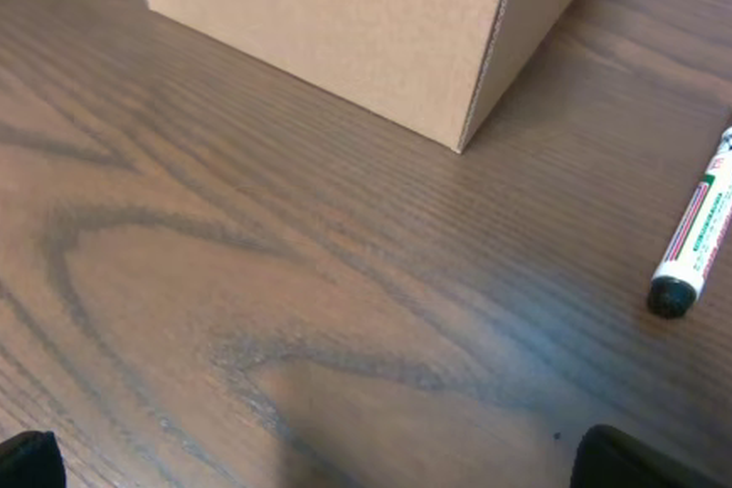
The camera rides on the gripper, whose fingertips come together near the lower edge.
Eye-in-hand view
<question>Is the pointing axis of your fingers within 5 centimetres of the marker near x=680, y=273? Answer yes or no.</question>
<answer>No</answer>
